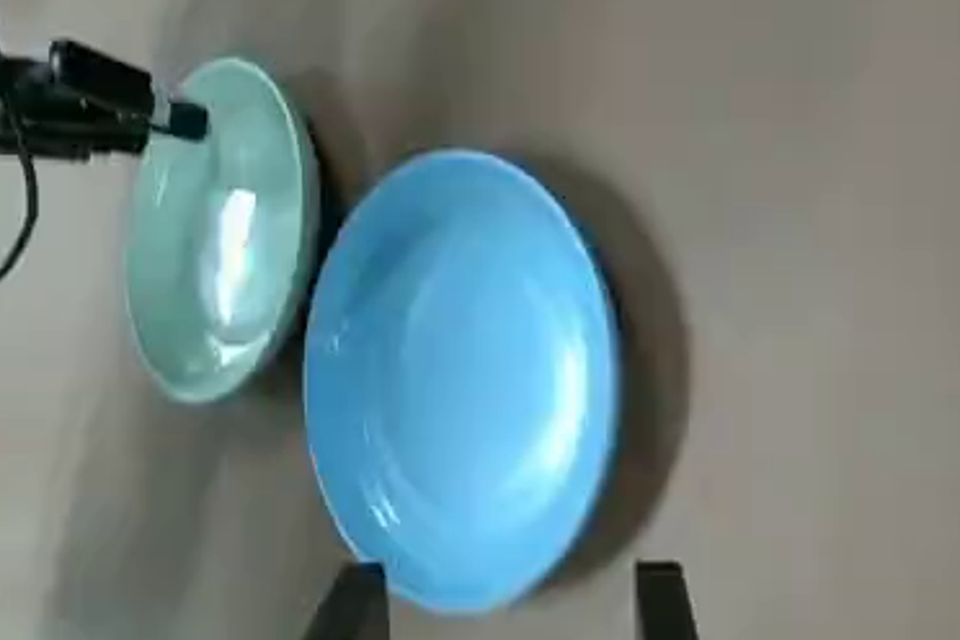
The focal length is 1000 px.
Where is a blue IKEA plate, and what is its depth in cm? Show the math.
Pixel: (465, 370)
Edge pixels: (461, 153), (461, 612)
Size in pixels = 612 - 153 = 459 px
True size: about 19.5 cm
Depth = focal length * true size / size in pixels = 1000 * 19.5 / 459 = 42.5 cm
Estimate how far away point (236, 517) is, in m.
0.57
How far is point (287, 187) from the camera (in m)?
0.56
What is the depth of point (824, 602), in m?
0.34
